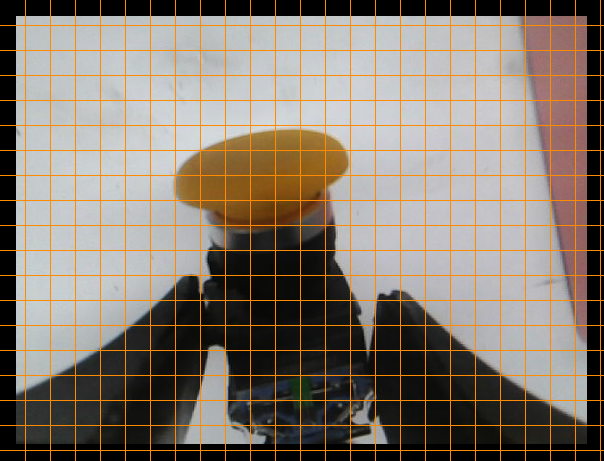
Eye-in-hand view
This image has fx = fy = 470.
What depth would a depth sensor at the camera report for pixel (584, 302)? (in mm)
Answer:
253 mm
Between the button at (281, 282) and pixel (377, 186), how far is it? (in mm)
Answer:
152 mm
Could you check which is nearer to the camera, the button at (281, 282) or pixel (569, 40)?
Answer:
the button at (281, 282)
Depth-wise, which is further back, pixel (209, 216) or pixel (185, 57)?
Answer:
pixel (185, 57)
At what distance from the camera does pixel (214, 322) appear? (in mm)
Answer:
111 mm
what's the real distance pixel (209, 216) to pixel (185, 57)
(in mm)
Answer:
154 mm
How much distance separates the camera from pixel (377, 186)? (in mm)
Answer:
247 mm
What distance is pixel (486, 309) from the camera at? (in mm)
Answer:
257 mm
